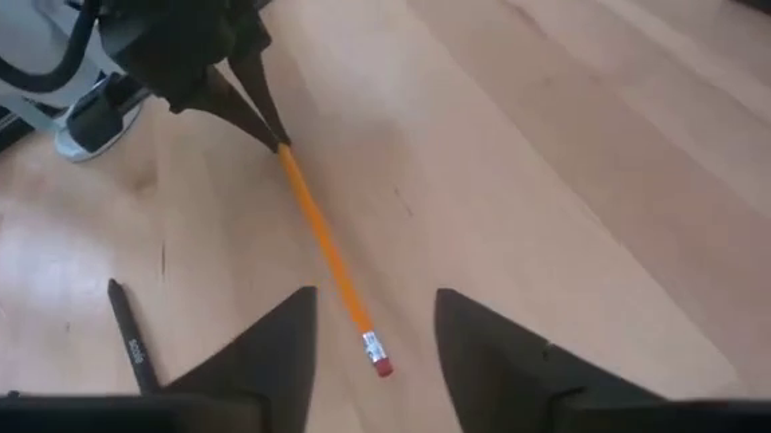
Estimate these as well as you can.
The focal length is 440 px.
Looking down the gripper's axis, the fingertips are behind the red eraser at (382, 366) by 7.7 cm.
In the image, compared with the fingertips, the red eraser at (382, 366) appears lower.
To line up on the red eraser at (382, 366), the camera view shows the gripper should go down.
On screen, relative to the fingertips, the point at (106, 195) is higher.
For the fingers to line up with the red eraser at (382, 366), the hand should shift 0.9 cm to the right.
